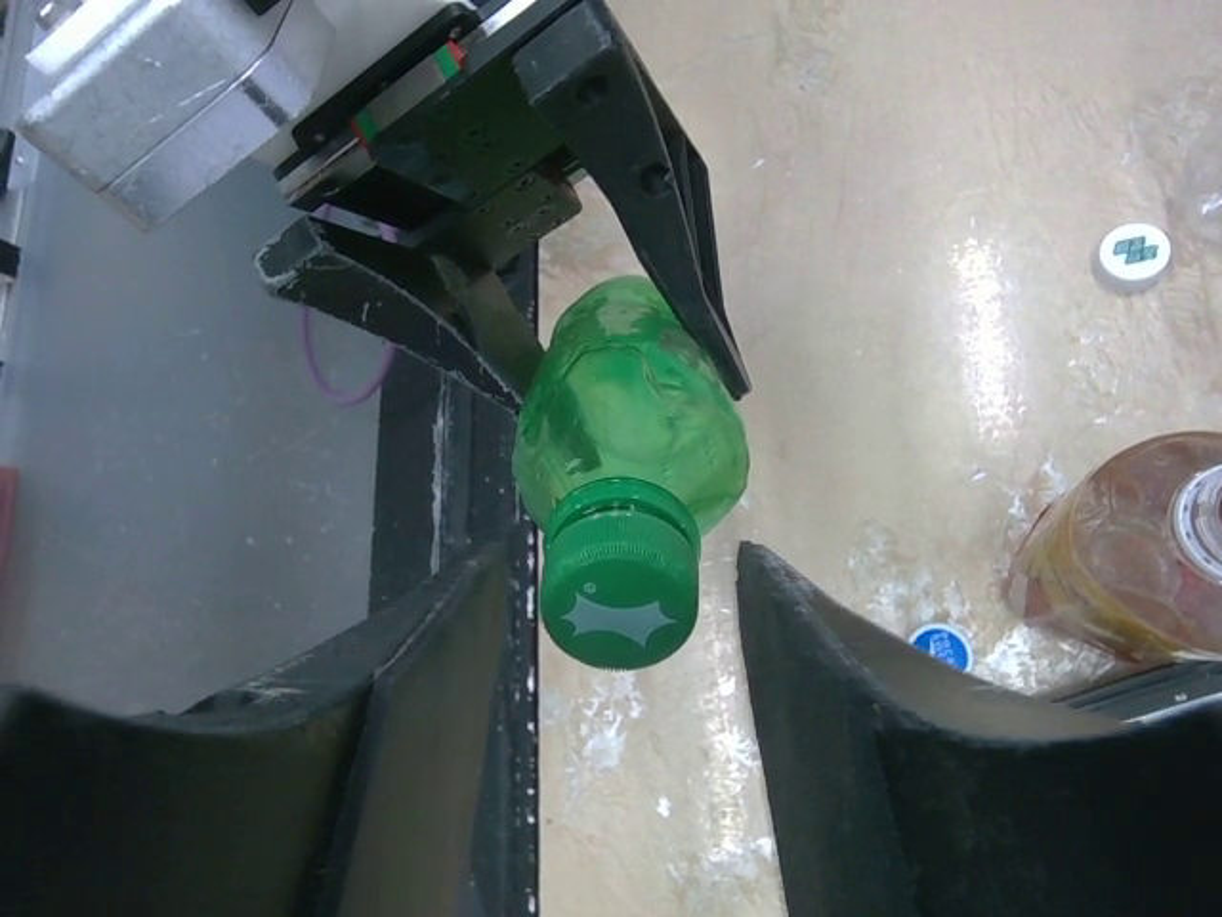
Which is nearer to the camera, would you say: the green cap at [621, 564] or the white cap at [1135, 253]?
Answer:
The green cap
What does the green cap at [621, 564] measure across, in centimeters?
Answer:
2.8 centimeters
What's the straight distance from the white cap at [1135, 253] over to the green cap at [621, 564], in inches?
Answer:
13.5 inches
